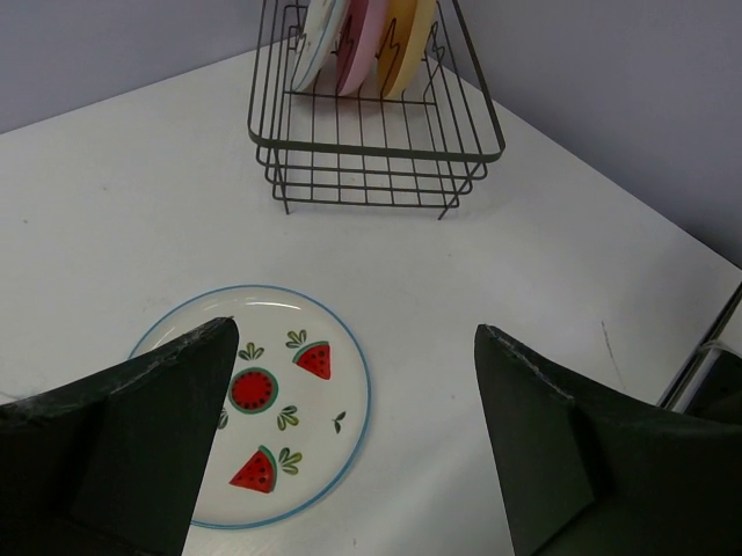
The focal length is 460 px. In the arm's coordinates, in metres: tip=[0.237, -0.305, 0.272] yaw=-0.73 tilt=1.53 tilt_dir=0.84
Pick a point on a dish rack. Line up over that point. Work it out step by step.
Dish rack: at (364, 150)
Spot straight below the gripper: (316, 495)
Gap right in the image: about 0.016 m
Gap up in the image: about 0.272 m
Image right, in the arm's axes = (cos(yaw), sin(yaw)) = (cos(-0.73), sin(-0.73)) = (0.745, -0.667)
Image up, in the arm's axes = (-sin(yaw), cos(yaw)) = (0.667, 0.745)
Move = gap right * image right + gap up * image up = 0.016 * (0.745, -0.667) + 0.272 * (0.667, 0.745) = (0.193, 0.192) m
New position = tip + move = (0.237, -0.305) + (0.193, 0.192) = (0.430, -0.113) m
Distance to move = sqrt(0.193^2 + 0.192^2) = 0.272 m
Already lined up (within 0.02 m)? 0.272 >= 0.02, so no
